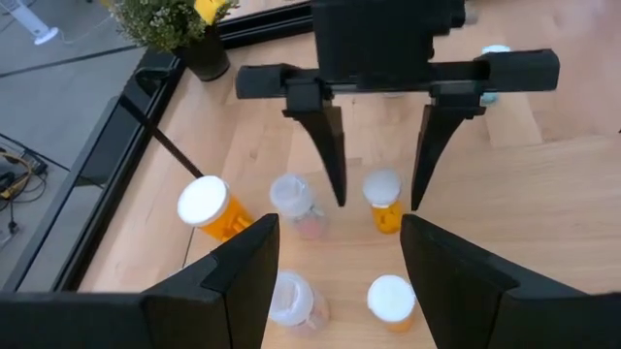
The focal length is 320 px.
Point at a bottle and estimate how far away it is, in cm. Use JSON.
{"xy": [298, 306], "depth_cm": 19.7}
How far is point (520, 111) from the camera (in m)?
0.35
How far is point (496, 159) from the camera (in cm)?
27.4
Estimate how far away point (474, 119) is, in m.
0.36
